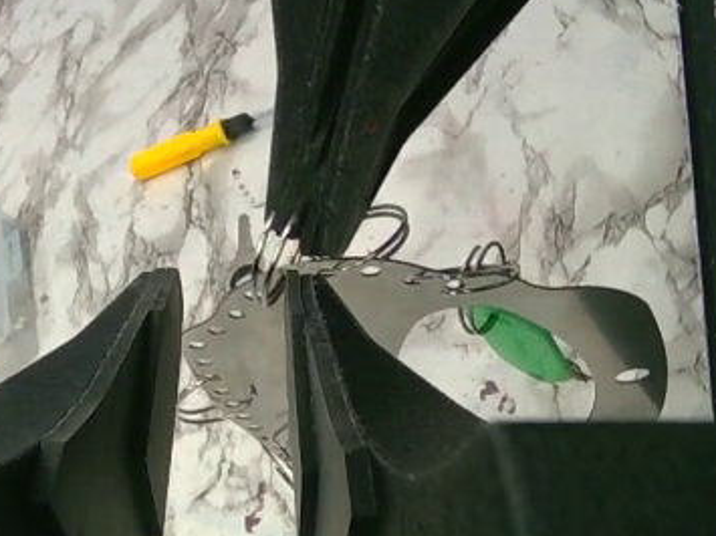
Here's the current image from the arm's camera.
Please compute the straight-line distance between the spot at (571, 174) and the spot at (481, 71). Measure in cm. 9.6 cm
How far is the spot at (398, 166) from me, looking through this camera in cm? 47.2 cm
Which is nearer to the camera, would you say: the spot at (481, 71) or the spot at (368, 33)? the spot at (368, 33)
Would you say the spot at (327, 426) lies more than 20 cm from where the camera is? no
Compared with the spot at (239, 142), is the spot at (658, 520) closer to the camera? yes
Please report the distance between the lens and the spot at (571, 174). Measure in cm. 42.4 cm
